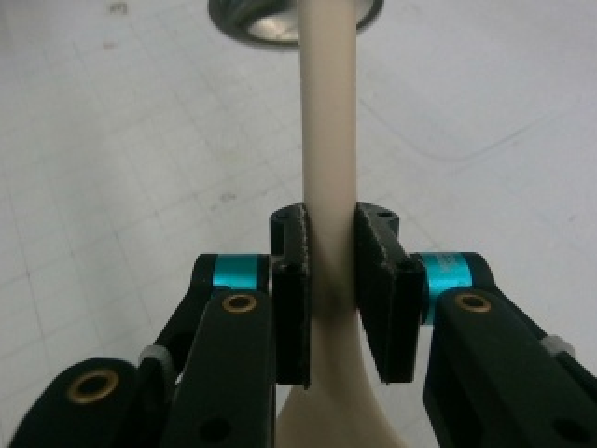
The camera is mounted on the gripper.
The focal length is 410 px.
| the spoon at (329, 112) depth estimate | 9 centimetres |
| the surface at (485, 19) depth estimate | 32 centimetres |
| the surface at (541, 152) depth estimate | 24 centimetres |
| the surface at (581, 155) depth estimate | 24 centimetres |
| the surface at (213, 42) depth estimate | 31 centimetres |
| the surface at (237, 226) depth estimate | 22 centimetres |
